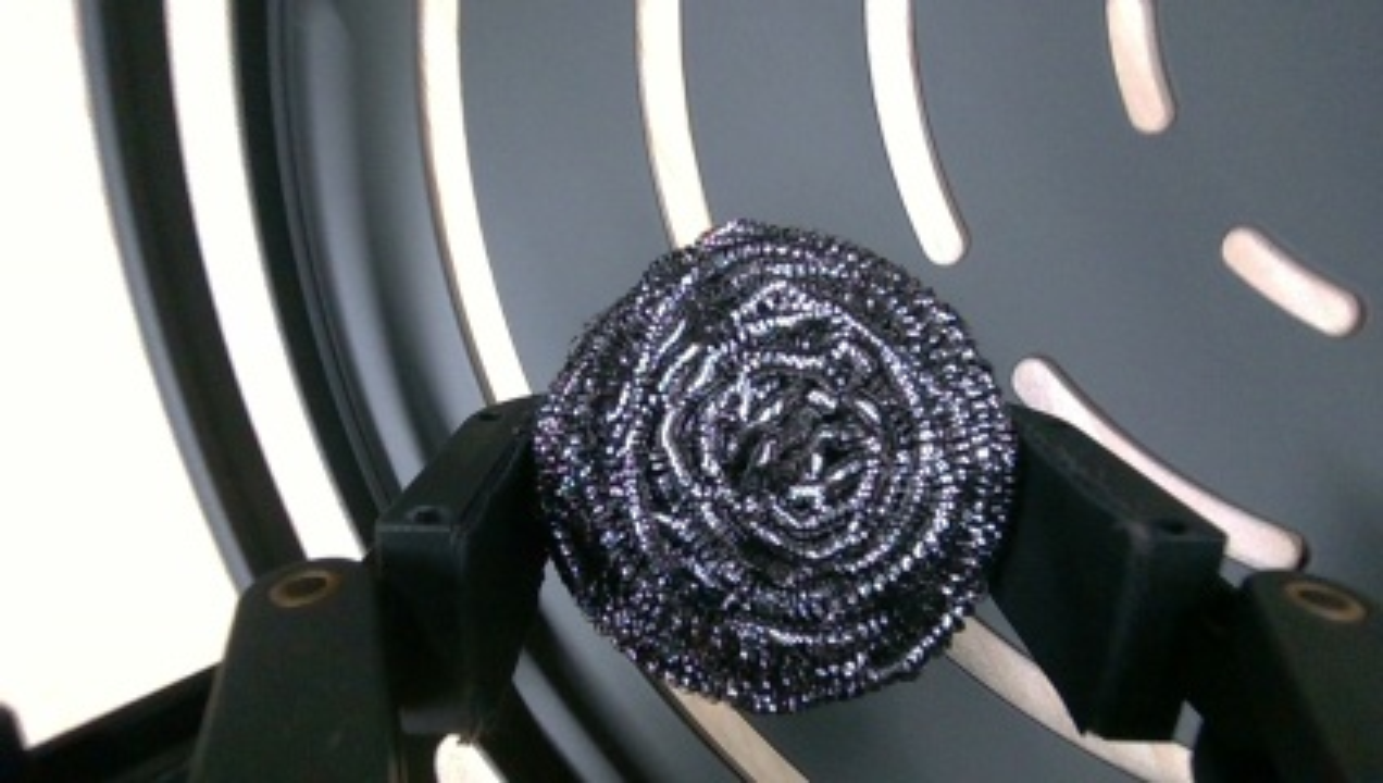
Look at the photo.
Query: Can you estimate how wide the round steel wool scourer actually is? (in mm)
Result: around 53 millimetres
